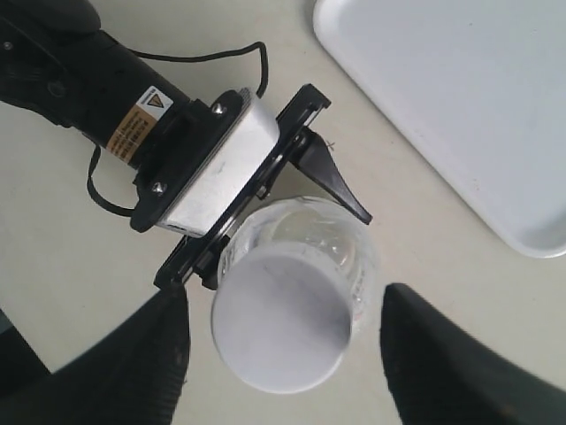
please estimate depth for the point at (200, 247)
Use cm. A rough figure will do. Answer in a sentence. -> The scene depth at the point at (200, 247) is 28 cm.
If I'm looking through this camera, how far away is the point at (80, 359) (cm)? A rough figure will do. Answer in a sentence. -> The photo places the point at (80, 359) at a depth of 8 cm.
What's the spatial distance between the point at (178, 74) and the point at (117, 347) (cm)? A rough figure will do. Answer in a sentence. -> Measured in 3D, the distance from the point at (178, 74) to the point at (117, 347) is 33 cm.
